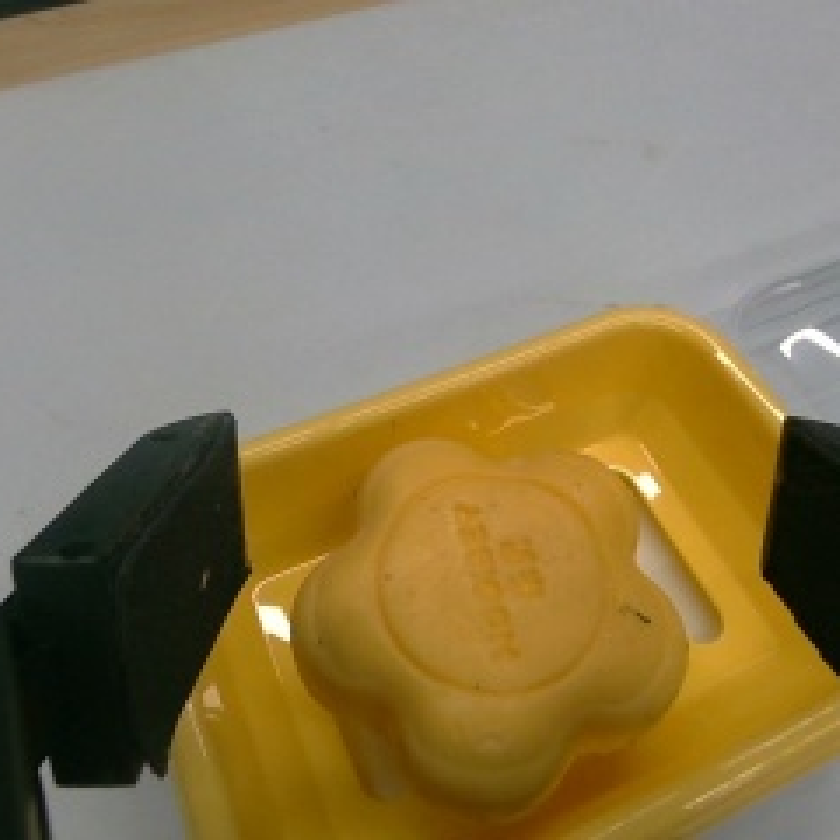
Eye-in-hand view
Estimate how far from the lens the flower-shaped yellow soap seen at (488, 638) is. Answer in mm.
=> ~116 millimeters.
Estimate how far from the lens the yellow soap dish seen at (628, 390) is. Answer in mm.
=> ~174 millimeters.
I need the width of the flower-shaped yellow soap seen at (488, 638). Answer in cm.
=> ~5.9 centimeters.
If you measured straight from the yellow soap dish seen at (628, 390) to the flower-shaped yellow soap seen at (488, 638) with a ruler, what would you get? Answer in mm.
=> ~80 millimeters.
